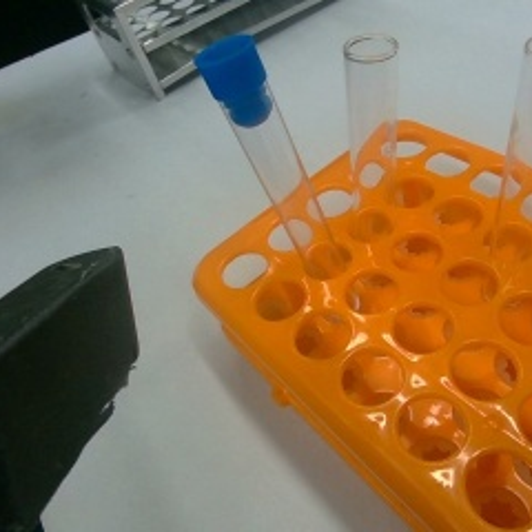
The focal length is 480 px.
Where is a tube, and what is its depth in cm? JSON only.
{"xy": [227, 60], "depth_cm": 11.7}
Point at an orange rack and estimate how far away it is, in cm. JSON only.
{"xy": [435, 357], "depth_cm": 14.1}
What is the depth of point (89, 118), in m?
0.391
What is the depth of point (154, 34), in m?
0.364
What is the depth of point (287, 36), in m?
0.421
